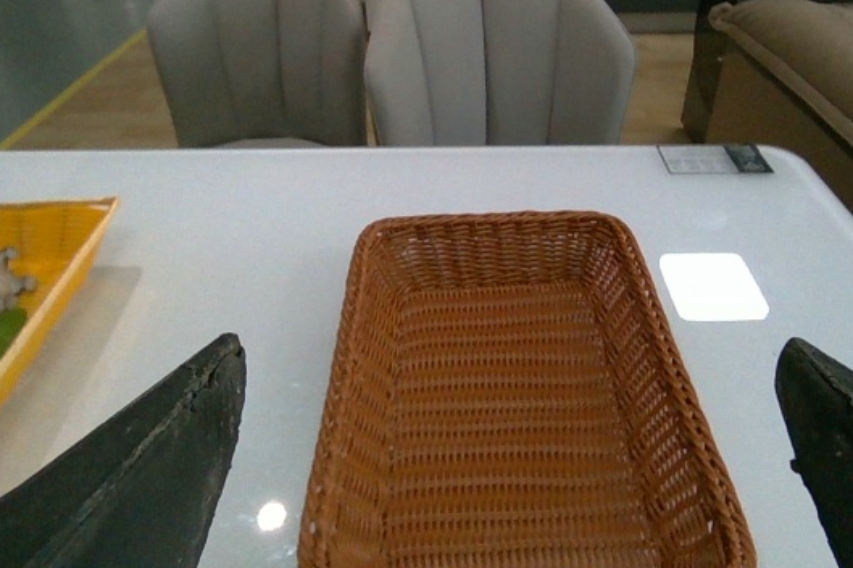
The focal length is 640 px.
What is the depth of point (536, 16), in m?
1.072
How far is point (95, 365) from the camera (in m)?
0.543
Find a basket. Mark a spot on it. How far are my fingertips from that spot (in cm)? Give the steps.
Where the fingertips would meet: at (508, 354), depth: about 10.0 cm
Basket: at (516, 438), depth: about 46.6 cm
Forward = object depth - fingertip depth = 46.6 - 10.0 = 36.6 cm
Right of the fingertips: about 3.5 cm
Down from the fingertips: about 14.3 cm
Straight-line distance = sqrt(forward^2 + right^2 + down^2) = sqrt(36.6^2 + 3.5^2 + 14.3^2) = 39.4 cm
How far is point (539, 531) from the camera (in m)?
0.408
